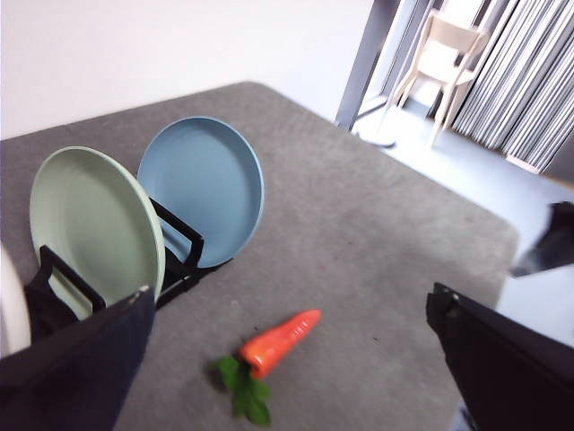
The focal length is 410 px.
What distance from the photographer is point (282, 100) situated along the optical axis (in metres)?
1.107

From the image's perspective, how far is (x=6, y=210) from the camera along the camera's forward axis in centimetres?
58.4

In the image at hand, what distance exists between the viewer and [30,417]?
3.04 inches

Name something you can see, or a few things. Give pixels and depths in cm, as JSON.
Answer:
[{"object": "carrot", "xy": [279, 341], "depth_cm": 48.7}, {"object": "green plate", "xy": [95, 224], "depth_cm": 47.2}]

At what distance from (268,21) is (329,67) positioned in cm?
46.3

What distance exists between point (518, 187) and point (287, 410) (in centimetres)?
302.9

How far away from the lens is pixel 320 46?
1337mm

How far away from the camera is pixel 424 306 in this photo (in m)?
0.637

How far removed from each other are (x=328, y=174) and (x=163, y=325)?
48.4cm

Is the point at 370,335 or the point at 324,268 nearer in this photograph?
the point at 370,335

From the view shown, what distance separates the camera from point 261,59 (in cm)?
112.9

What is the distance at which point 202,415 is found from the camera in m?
0.437

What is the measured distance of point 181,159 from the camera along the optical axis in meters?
0.578

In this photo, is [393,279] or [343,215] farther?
[343,215]

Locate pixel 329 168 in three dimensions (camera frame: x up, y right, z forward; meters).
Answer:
(0.104, 0.079, 0.886)

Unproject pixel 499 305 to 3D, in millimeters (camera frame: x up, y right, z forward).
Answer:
(-150, 344, 686)

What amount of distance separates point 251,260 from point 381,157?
1.645 ft

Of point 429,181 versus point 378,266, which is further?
point 429,181
